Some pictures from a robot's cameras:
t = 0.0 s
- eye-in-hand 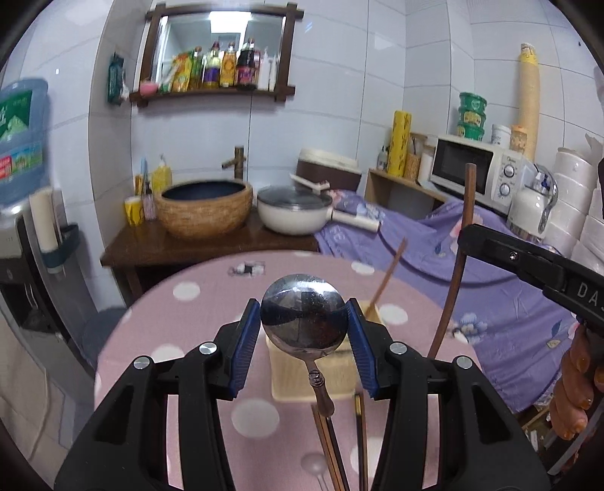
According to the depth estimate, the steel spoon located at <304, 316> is 11.1 centimeters from the camera.
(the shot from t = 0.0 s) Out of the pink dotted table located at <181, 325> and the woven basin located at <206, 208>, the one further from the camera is the woven basin.
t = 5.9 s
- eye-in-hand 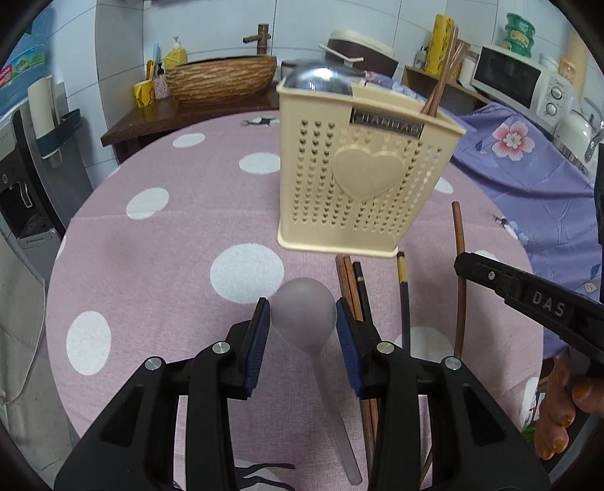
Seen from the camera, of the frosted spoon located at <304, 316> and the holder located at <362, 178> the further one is the holder.
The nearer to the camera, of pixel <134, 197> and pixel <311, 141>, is pixel <311, 141>.
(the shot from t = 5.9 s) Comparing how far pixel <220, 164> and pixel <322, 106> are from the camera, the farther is pixel <220, 164>.
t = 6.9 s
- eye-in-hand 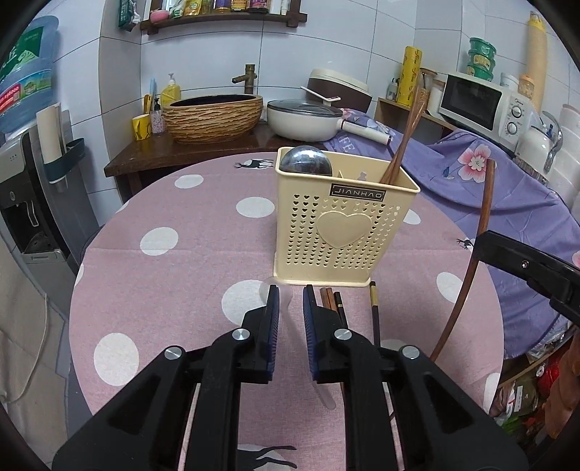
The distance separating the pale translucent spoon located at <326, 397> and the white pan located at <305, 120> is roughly 71.5 centimeters.
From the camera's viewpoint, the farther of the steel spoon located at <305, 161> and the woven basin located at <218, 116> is the woven basin.
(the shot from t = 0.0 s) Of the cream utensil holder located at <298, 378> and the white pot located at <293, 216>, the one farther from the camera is the white pot.
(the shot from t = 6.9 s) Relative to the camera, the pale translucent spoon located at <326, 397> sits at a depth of 17.5 centimeters.
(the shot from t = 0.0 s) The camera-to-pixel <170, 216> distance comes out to 66.1 centimeters.
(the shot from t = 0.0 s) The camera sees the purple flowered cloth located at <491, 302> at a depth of 53.2 centimeters.
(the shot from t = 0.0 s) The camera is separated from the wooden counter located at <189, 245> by 70.4 centimeters.
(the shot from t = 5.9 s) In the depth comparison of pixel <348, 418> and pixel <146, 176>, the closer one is pixel <348, 418>.
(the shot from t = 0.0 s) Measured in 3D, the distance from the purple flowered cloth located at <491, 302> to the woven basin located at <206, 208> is 94.7 centimeters.
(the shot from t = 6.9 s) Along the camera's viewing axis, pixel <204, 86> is 83.2 centimeters out.
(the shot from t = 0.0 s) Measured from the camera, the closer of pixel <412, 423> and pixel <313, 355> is pixel <412, 423>.
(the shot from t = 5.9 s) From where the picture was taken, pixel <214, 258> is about 22.1 centimeters away.
